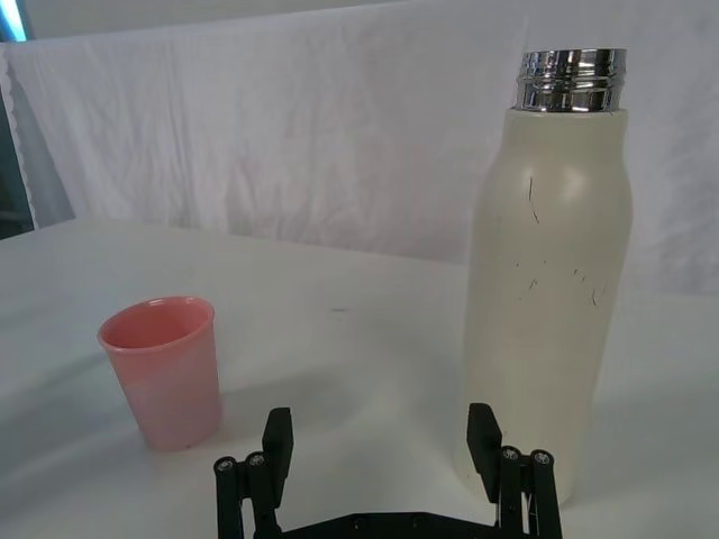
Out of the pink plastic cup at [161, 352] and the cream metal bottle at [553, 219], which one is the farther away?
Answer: the pink plastic cup
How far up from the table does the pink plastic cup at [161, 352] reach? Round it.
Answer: It's 8 centimeters tall.
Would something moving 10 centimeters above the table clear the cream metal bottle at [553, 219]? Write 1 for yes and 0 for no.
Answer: 0
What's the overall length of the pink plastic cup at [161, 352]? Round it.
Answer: I make the pink plastic cup at [161, 352] about 10 centimeters.
